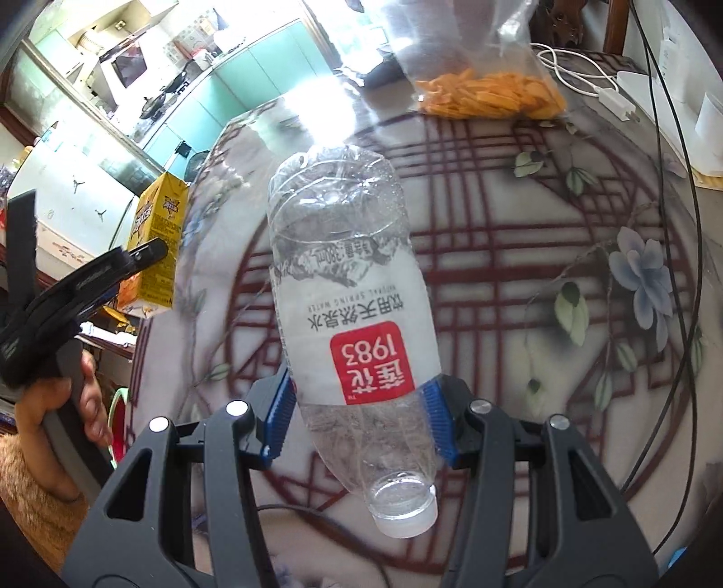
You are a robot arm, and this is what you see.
Input: What's the z-distance of the point at (192, 480) from the camera? Tell me briefly.
Output: 19.5 cm.
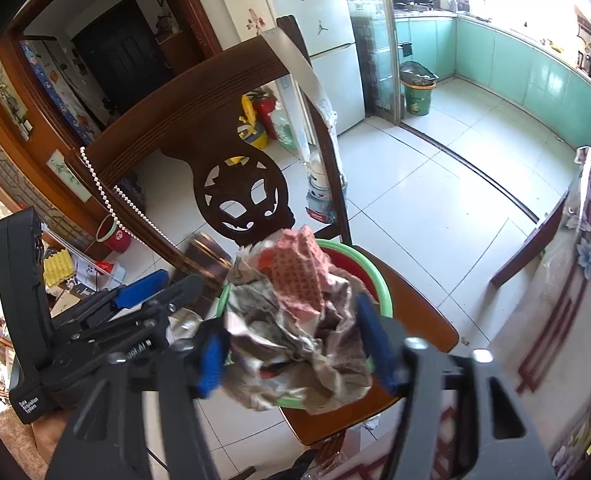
Input: What's the z-distance of the point at (297, 420) from the camera? Tell me briefly.
Output: 42.2 cm.
